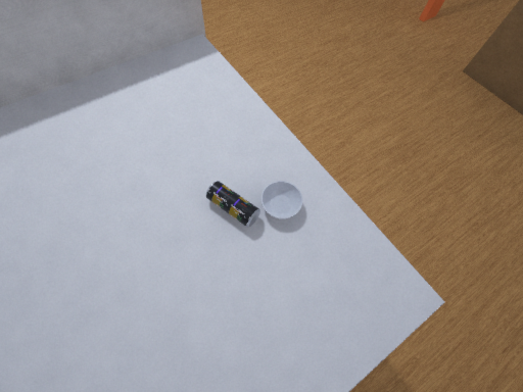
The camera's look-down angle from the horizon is 63 degrees.
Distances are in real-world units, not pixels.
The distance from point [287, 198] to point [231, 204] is 6.0in.
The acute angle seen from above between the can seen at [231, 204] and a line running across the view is 36 degrees.
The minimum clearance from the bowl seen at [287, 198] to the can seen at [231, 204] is 0.4in.
